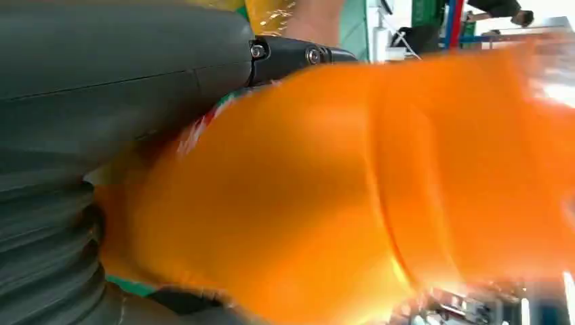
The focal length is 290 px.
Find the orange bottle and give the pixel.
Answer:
(339,190)

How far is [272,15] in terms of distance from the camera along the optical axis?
0.414 metres
